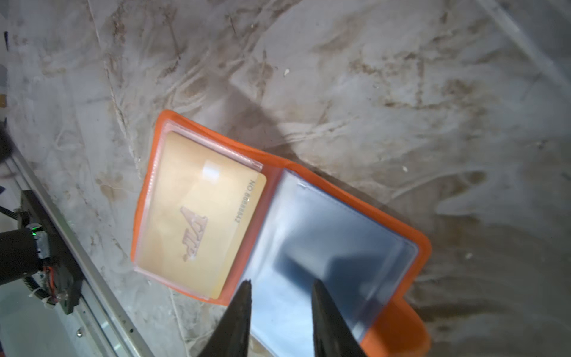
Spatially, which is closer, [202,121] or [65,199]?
[202,121]

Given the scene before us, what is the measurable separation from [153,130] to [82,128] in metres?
0.135

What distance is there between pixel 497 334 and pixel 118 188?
28.4 centimetres

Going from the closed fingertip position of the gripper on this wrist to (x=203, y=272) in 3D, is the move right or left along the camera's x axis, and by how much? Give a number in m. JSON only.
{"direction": "left", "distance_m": 0.045}

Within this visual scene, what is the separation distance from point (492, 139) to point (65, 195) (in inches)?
16.29

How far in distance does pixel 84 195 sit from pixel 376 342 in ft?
1.057

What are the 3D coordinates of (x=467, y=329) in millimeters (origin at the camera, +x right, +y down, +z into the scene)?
(78, 60, 83)

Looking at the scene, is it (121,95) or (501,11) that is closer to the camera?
(501,11)

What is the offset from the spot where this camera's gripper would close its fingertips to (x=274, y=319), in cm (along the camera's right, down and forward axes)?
(-0.4, 2.7, 2.2)

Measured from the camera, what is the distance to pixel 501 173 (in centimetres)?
7.6

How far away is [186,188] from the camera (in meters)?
0.104

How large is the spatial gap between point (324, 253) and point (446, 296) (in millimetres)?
53

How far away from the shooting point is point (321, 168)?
0.107 metres

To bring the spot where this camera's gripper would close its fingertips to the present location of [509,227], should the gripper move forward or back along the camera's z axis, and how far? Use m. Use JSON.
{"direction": "back", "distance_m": 0.019}

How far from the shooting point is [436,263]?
0.087m

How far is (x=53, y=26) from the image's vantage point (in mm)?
243

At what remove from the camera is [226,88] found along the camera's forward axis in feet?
0.430

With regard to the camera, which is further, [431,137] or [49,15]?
[49,15]

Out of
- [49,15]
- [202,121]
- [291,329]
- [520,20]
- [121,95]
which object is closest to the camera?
[520,20]

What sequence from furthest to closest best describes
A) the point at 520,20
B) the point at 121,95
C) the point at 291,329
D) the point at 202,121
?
the point at 121,95
the point at 202,121
the point at 291,329
the point at 520,20

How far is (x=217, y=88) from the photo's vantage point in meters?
0.134

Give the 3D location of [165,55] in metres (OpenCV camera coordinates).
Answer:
(-0.090, -0.088, 0.155)

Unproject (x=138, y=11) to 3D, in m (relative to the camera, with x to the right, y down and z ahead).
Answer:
(-0.120, -0.129, 0.167)

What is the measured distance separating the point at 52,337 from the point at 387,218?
526 millimetres

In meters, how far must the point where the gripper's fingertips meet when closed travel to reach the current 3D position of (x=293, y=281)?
0.017

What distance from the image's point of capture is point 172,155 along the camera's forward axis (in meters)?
0.100

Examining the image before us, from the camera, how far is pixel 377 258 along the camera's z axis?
0.092 meters
